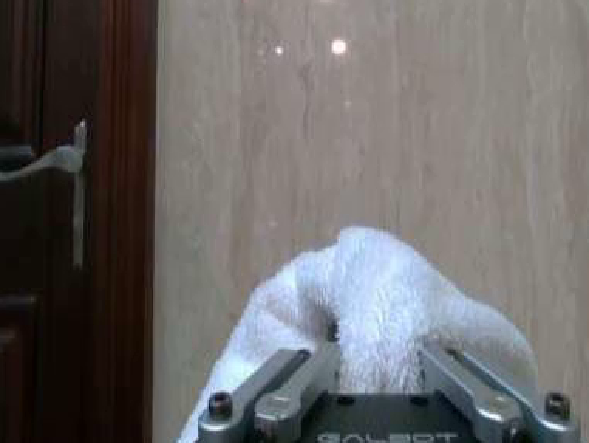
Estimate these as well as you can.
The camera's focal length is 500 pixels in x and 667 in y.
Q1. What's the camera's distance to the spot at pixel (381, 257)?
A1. 0.195 m.

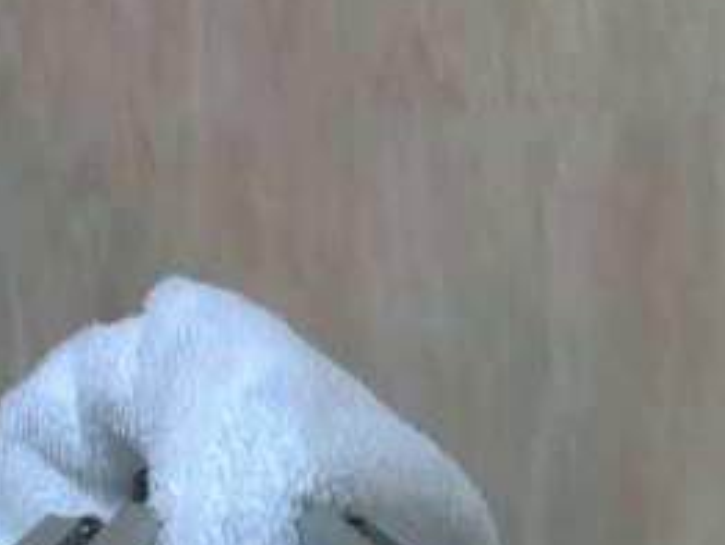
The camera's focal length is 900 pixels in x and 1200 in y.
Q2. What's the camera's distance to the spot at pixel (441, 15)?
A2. 0.345 m.

